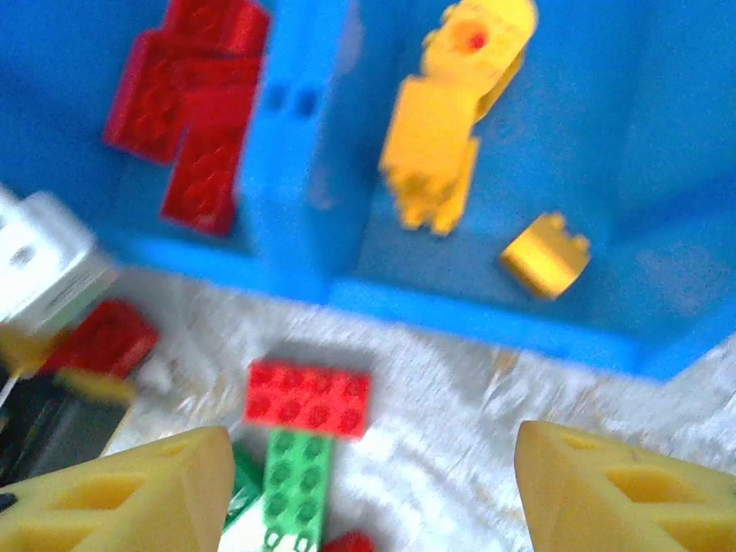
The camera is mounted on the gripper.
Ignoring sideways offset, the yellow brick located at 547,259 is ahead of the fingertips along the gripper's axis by 11.7 cm.
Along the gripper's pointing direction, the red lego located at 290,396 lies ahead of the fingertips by 11.4 cm.
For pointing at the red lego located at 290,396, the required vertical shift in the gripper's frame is down.
